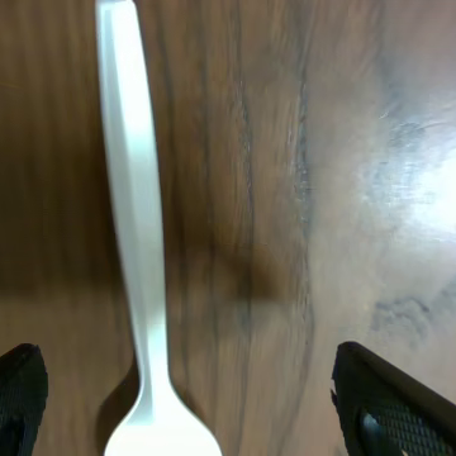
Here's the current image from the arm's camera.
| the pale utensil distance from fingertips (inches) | 1.6 |
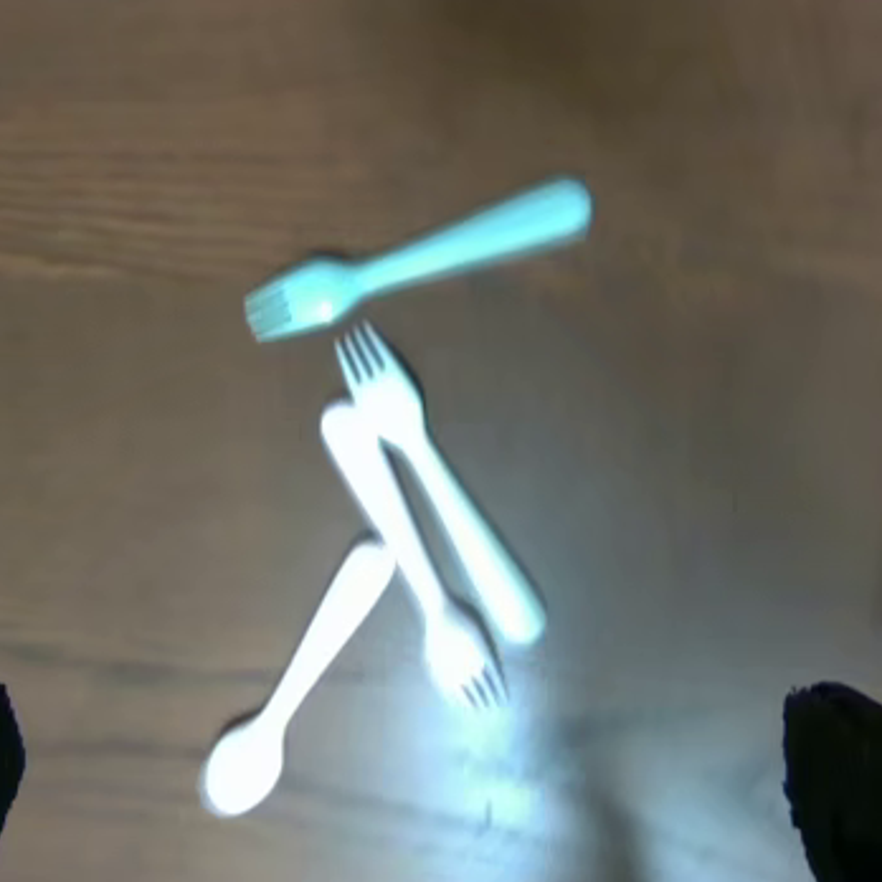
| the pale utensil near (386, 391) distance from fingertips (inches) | 11.2 |
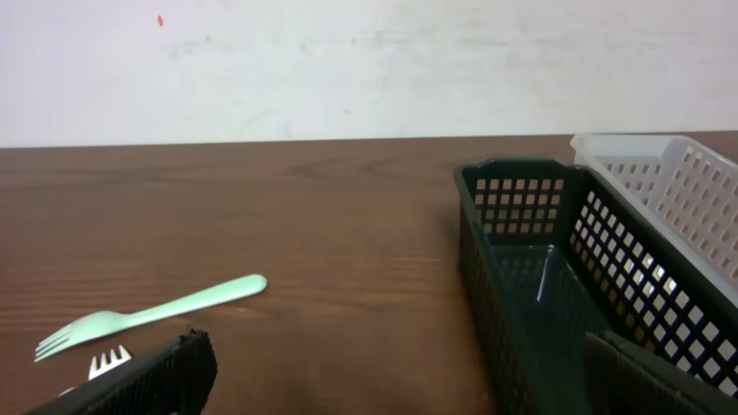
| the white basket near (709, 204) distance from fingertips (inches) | 15.5 |
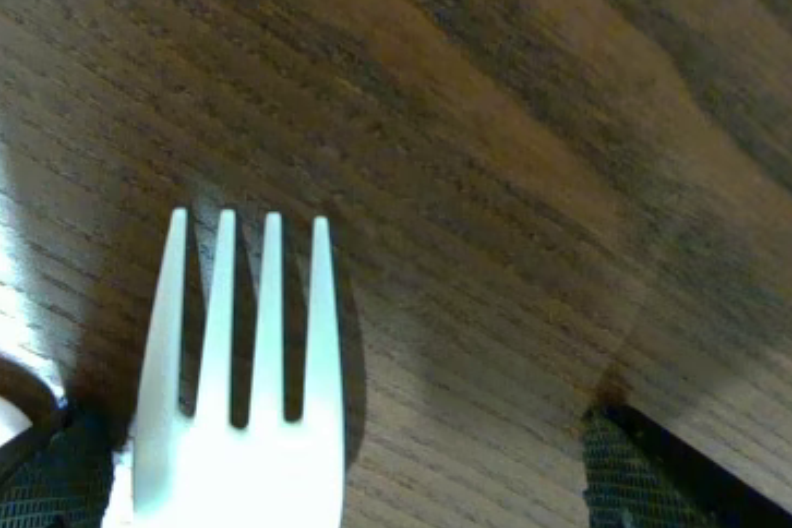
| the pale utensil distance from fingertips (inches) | 0.6 |
